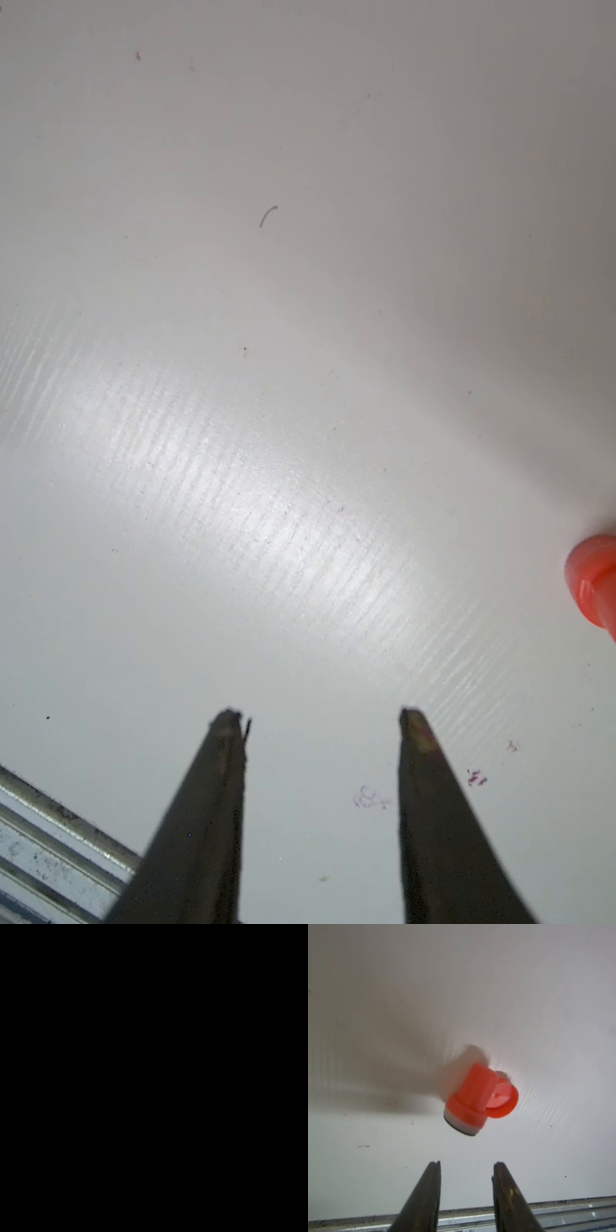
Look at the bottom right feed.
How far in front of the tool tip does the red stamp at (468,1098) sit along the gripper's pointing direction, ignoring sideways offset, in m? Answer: ~0.023 meters
